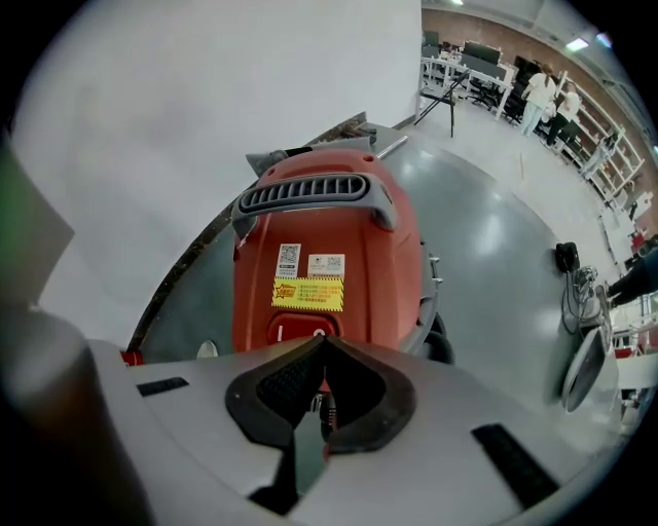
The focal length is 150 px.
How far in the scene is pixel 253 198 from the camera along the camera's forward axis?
113mm

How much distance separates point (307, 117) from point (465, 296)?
3.711ft

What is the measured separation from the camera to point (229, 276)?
62.9 cm

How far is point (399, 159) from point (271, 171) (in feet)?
2.809

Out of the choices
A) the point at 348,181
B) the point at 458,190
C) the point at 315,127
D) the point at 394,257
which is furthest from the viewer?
the point at 315,127

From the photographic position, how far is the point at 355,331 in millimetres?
113

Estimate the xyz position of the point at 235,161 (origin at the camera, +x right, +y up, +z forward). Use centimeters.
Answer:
(-44.0, 47.4, 59.5)

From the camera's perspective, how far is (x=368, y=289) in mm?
120

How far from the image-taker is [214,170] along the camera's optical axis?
1.790ft

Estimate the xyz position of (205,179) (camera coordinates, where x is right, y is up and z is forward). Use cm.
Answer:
(-55.5, 37.1, 53.8)

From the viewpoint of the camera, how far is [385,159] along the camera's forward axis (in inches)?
29.49

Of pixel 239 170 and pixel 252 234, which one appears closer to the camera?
pixel 252 234

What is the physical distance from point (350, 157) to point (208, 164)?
72.1 centimetres

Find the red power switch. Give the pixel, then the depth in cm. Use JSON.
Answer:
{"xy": [300, 328], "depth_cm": 11.7}

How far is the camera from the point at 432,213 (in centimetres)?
58.8

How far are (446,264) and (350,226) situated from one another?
562mm

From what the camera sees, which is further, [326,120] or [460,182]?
[326,120]

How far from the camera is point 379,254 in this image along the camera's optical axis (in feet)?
0.409
